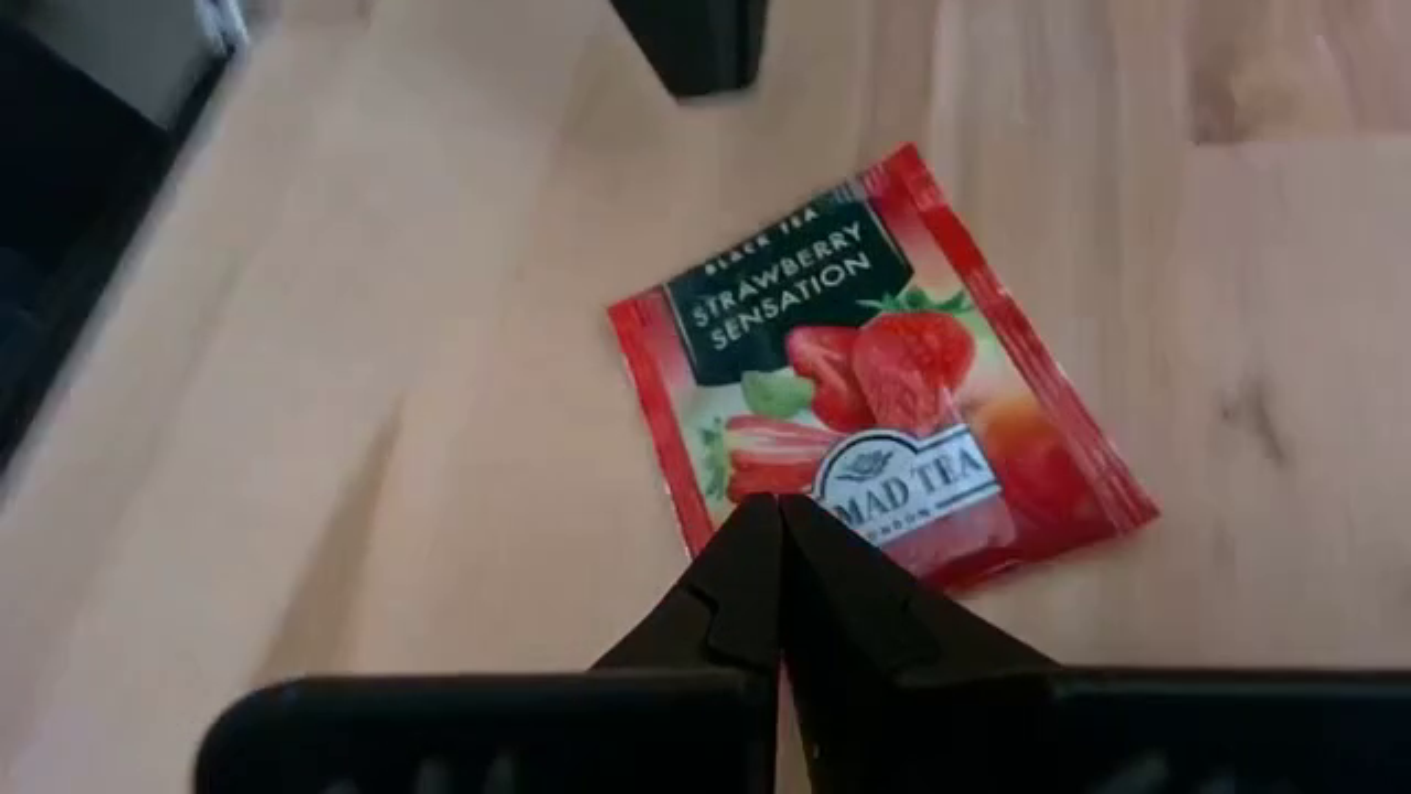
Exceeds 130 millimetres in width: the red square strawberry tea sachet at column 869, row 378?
no
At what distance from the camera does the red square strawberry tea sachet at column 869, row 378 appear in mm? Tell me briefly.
Roughly 122 millimetres.
